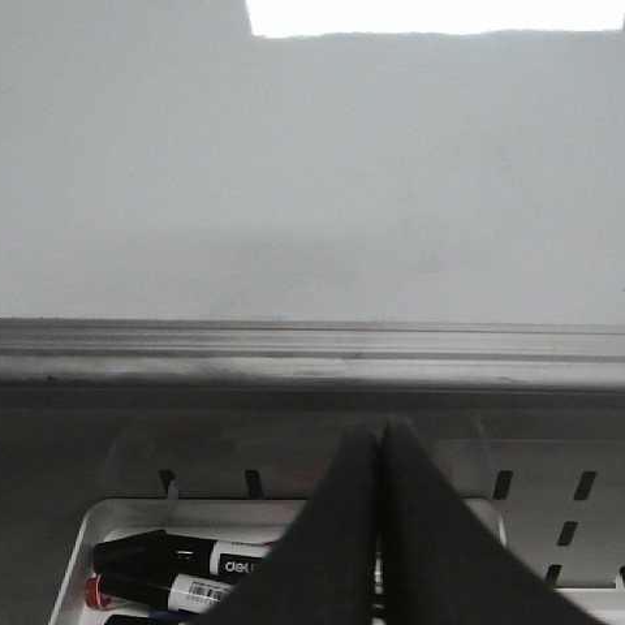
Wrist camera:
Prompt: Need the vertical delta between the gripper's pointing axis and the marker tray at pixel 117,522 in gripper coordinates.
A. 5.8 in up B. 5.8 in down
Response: B

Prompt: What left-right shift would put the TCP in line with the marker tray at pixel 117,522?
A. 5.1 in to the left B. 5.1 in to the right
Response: A

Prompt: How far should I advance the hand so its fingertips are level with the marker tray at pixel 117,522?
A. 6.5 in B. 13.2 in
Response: A

